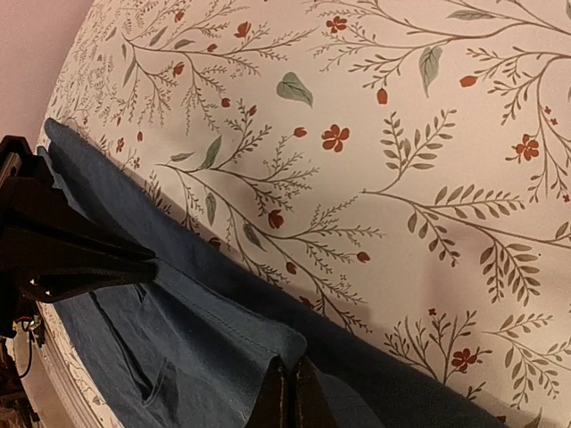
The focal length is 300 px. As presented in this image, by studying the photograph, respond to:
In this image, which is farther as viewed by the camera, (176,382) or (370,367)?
(176,382)

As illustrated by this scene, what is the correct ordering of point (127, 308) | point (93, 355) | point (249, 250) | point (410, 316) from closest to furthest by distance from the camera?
point (410, 316)
point (249, 250)
point (127, 308)
point (93, 355)

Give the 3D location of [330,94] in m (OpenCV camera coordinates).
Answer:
(0.026, -0.071, 0.173)

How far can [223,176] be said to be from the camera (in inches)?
8.21

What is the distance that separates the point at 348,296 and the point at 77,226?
0.474 ft

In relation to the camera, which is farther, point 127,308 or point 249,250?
point 127,308

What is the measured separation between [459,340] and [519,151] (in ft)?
0.333

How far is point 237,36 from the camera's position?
0.213m

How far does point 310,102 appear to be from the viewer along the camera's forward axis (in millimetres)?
179

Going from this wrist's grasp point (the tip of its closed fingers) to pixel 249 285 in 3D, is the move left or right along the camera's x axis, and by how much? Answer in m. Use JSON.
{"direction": "left", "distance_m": 0.025}

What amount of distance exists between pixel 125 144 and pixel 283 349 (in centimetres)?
27.4

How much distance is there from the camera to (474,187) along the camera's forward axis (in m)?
0.132

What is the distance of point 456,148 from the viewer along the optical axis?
0.451 ft

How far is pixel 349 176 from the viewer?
165 millimetres

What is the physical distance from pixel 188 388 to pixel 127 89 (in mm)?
308

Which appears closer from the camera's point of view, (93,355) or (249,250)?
(249,250)

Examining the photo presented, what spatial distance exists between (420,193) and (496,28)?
11.2cm

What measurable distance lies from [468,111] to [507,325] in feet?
0.368

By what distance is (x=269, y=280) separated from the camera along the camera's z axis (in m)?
0.186

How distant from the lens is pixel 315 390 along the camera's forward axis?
7.0 cm

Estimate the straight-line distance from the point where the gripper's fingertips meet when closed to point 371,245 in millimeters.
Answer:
85

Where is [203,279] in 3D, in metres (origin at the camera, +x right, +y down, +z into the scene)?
(-0.058, 0.047, 0.203)

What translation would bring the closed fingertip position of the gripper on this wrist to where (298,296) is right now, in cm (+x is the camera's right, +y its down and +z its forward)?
(0.5, -0.2, 8.3)

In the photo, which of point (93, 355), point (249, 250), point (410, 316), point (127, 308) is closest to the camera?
point (410, 316)

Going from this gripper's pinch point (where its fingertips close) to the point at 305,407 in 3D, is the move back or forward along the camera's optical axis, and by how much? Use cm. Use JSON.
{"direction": "back", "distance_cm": 3.0}

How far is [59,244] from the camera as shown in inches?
4.29

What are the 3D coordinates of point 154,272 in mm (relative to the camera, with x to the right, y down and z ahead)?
(-70, 32, 148)
